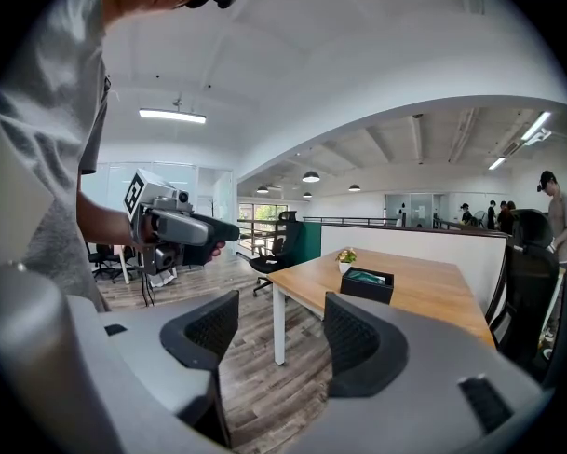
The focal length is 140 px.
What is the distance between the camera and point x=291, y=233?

2.05 metres

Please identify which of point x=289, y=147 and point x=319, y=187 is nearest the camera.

point x=289, y=147

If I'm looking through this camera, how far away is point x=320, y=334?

1.15 metres

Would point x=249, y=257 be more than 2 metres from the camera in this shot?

yes

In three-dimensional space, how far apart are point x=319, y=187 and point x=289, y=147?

5.65 metres

